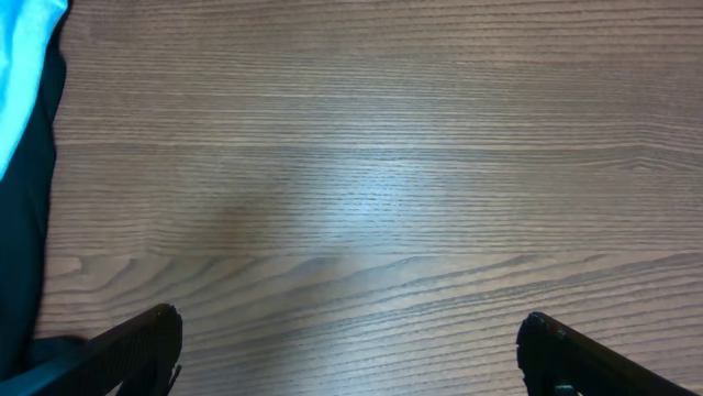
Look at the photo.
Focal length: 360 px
> The black garment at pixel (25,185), left of the hand or right of it?
Left.
> Let me know the depth of the black garment.
Roughly 25.9 centimetres.
